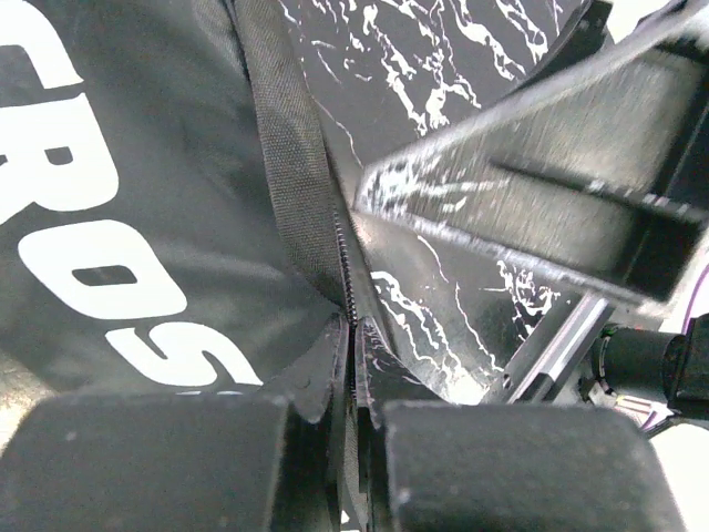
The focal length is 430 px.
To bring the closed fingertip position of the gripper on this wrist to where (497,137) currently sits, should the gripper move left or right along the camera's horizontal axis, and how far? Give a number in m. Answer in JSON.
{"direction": "right", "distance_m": 0.037}

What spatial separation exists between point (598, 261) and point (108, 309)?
9.33 inches

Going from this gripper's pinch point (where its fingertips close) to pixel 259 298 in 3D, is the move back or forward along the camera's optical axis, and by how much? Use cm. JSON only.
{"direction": "forward", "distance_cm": 11.8}

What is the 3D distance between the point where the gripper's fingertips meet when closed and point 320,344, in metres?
0.036

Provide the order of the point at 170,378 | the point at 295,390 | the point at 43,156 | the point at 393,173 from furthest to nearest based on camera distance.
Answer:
the point at 170,378 > the point at 43,156 > the point at 393,173 > the point at 295,390

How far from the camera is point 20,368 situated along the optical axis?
0.220m

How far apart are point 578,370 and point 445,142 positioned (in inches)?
14.22

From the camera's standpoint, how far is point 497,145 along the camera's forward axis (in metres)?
0.106

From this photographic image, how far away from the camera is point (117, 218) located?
0.764 ft

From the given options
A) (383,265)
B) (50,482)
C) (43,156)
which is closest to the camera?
(50,482)

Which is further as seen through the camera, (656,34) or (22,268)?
(22,268)

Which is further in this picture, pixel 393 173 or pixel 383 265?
pixel 383 265

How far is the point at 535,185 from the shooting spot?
106 mm

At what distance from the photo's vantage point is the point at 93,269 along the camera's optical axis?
23.1 centimetres

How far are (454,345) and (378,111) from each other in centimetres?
18.4

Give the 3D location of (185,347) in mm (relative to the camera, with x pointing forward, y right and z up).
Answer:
(252, -100, -45)

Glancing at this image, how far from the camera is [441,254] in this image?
0.332 meters

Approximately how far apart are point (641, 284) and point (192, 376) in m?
0.231

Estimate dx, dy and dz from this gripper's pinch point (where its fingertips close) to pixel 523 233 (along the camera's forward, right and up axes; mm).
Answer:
(-40, 44, 29)

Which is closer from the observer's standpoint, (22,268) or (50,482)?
(50,482)

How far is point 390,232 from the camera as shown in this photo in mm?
310

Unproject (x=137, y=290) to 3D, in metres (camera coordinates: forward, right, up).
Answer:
(0.241, -0.122, -0.012)

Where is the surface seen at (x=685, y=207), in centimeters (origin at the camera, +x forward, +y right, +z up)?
(9.5, 7.3, 1.4)

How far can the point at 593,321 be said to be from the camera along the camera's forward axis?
0.408m

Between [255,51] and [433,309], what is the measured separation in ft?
0.694

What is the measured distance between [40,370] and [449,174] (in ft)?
0.769

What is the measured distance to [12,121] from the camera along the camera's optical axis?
0.211 metres
